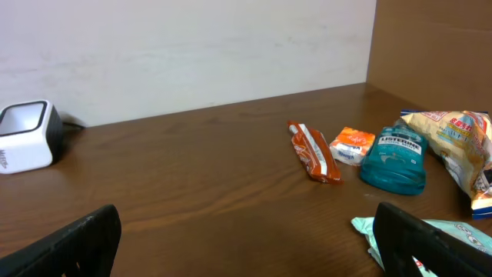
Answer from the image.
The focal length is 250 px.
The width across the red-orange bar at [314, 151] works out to 0.05 m.
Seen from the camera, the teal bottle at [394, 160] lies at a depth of 0.34 m.
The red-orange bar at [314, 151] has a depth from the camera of 0.40 m.
